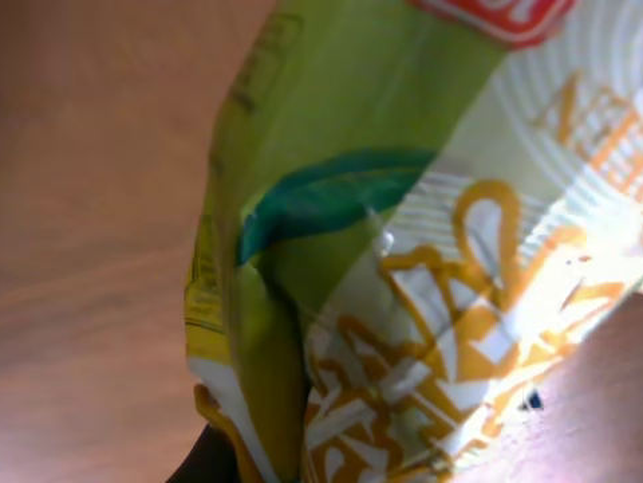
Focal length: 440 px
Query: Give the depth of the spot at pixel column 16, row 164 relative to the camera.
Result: ~16.0 cm.
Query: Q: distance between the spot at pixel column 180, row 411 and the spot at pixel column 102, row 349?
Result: ~4.6 cm.
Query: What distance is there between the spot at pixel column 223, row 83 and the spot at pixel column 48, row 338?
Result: ~13.0 cm.
